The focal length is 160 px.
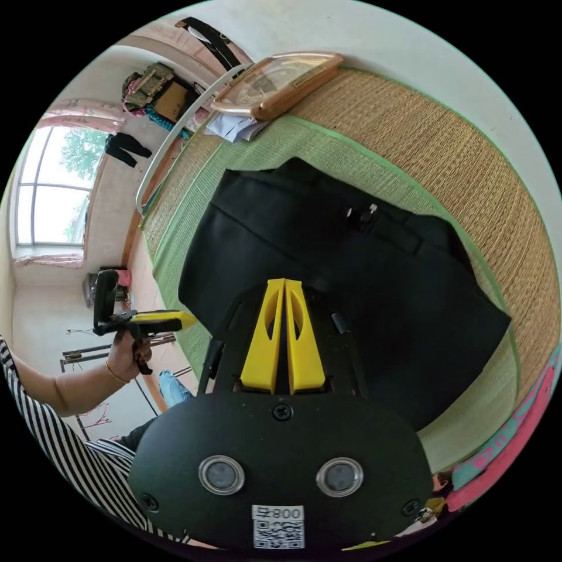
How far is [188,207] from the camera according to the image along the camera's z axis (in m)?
0.523

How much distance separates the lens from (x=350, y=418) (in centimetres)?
4.2

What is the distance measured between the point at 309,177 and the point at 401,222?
0.542ft

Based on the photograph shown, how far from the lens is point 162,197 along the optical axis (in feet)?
2.085

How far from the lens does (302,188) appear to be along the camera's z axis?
248mm

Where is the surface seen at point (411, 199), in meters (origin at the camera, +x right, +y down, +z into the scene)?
(0.223, -0.153, 0.216)

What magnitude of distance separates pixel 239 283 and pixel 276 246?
0.104 meters

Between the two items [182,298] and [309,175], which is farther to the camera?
[182,298]

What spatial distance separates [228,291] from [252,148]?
40.7cm

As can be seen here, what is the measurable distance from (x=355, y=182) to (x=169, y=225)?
70.9 cm

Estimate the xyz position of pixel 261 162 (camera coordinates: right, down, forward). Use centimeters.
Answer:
(-6.0, -31.9, 35.5)

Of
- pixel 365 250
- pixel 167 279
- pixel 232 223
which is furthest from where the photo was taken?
pixel 167 279

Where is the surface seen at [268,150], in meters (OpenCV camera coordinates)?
(-0.040, -0.350, 0.342)

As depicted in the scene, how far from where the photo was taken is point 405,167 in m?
0.217

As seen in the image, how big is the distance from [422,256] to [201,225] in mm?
439

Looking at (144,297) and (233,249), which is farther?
(144,297)

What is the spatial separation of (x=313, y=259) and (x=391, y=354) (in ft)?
0.623

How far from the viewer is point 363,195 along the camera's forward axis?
0.698 ft

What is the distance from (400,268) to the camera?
0.646 feet

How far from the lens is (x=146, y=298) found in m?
2.215

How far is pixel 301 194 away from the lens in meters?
0.251

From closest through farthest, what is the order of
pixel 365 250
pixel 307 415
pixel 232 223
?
pixel 307 415, pixel 365 250, pixel 232 223

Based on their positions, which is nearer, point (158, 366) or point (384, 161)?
point (384, 161)
